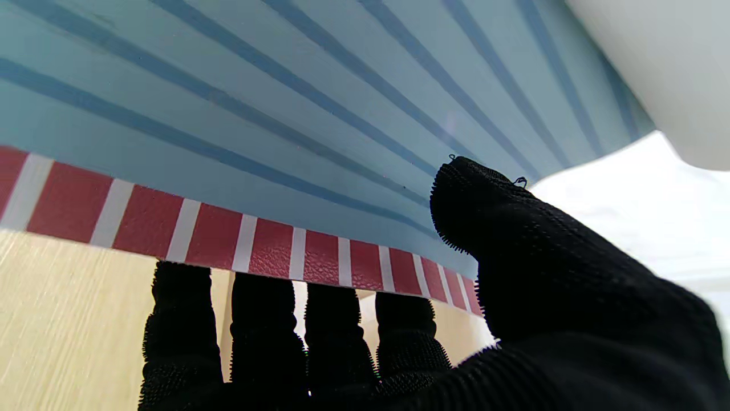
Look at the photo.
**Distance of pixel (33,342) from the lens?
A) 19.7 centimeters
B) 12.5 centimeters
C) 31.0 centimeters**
A

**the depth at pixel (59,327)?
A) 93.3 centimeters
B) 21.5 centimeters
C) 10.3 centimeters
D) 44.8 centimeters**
B

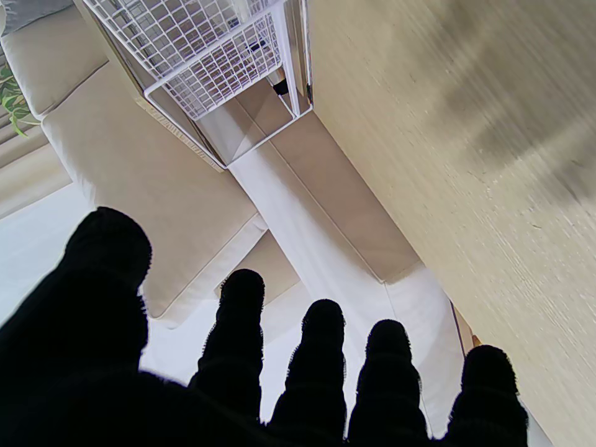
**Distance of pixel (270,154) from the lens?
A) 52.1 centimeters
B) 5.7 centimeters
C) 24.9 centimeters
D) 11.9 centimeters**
A

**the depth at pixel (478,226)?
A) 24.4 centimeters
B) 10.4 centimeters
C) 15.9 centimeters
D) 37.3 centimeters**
A

